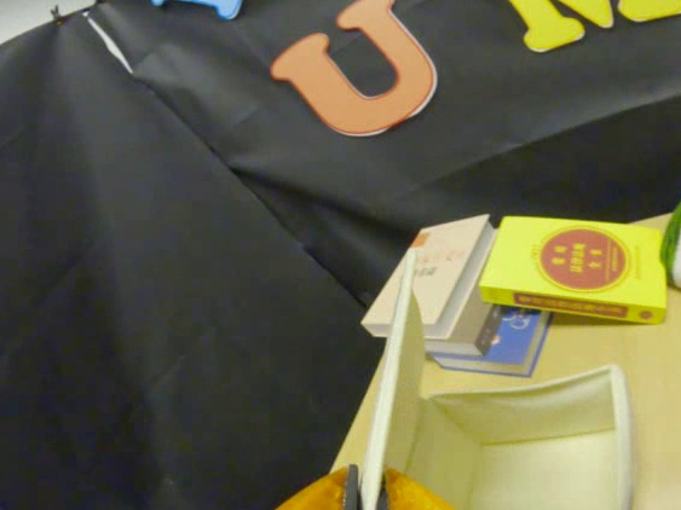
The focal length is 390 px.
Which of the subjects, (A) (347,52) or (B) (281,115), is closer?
(A) (347,52)

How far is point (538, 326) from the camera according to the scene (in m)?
0.505

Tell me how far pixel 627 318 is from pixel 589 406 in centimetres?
20.1

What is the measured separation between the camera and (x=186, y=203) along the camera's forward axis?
87.5 cm

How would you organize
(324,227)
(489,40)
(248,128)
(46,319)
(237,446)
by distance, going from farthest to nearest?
(324,227)
(248,128)
(237,446)
(46,319)
(489,40)

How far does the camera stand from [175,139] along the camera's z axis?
2.920ft

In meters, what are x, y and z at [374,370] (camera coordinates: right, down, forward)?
(0.092, 0.371, 1.051)

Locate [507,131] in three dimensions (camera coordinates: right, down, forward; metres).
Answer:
(0.314, -0.285, 0.673)

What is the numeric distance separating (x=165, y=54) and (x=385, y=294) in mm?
906

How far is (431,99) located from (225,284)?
644 millimetres

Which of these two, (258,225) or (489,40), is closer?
(489,40)

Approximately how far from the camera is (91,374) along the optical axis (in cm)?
65.7

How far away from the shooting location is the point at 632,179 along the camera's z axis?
592 millimetres

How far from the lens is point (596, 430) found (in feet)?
1.053

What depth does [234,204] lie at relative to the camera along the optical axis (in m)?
0.945

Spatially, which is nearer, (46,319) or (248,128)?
(46,319)

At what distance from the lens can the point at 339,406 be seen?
0.965 m

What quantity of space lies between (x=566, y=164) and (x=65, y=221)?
104.6cm

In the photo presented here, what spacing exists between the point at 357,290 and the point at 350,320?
0.104m

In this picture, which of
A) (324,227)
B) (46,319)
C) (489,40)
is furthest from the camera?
(324,227)

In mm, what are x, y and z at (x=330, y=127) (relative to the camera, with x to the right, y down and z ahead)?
(-27, -330, 836)

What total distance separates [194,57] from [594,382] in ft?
3.581

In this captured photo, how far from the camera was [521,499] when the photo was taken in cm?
31.6
